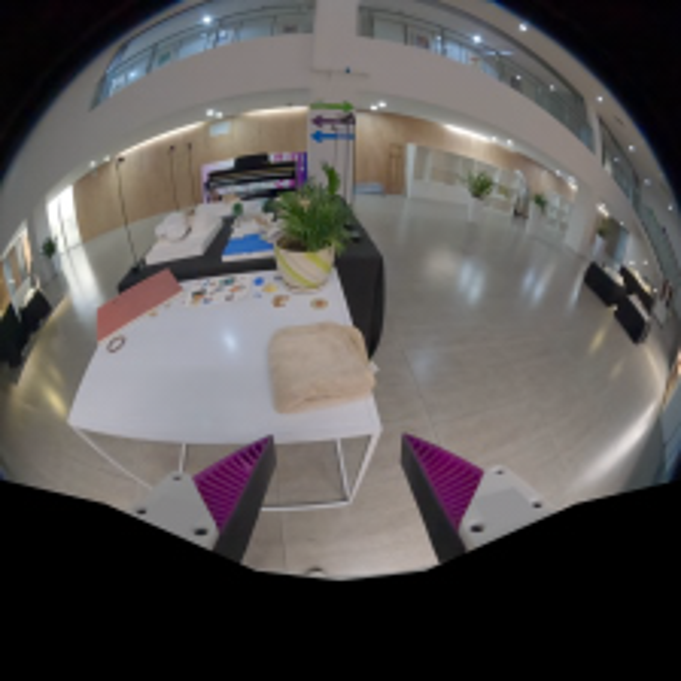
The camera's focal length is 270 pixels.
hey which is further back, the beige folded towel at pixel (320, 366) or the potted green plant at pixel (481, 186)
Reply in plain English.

The potted green plant lies farther out.

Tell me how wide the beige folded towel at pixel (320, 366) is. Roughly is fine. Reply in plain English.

Somewhere near 21 cm.

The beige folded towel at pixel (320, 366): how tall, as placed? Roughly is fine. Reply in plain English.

It stands 4 cm high.

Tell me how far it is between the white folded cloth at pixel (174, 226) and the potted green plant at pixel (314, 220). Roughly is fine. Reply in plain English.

Roughly 88 cm.

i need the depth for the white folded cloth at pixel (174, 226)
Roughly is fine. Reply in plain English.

Estimated at 103 cm.

